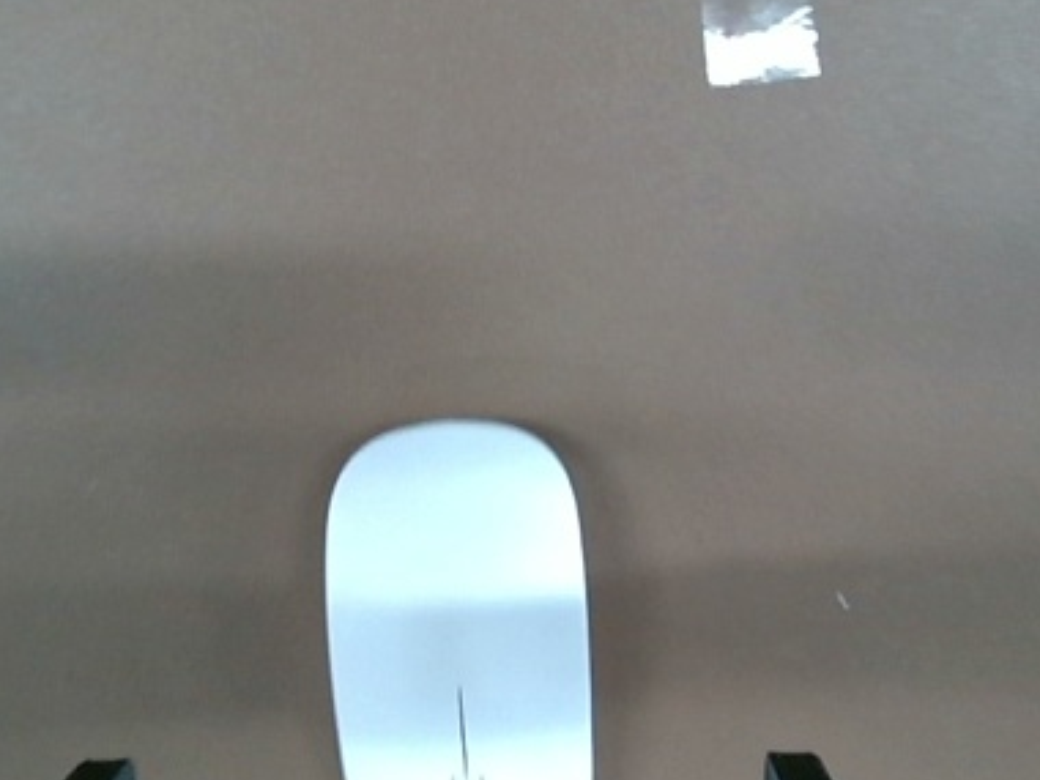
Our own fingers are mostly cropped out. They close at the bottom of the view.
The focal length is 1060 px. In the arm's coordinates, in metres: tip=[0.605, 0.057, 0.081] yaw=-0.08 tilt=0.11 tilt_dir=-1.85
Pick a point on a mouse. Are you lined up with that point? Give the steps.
Mouse: pixel (455, 652)
Spot straight below the gripper: (486, 573)
Offset right in the image: about -0.007 m
Offset up in the image: about -0.020 m
Image right, in the arm's axes = (cos(yaw), sin(yaw)) = (cos(-0.08), sin(-0.08)) = (0.997, -0.080)
Image up, in the arm's axes = (-sin(yaw), cos(yaw)) = (0.080, 0.997)
Move = offset right * image right + offset up * image up = -0.007 * (0.997, -0.080) + (-0.020) * (0.080, 0.997) = (-0.009, -0.019) m
Target = tip + move = (0.605, 0.057) + (-0.009, -0.019) = (0.596, 0.038) m
Distance to move = sqrt((-0.009)^2 + (-0.019)^2) = 0.021 m
Lined up (within 0.02 m)? 0.021 >= 0.02, so no
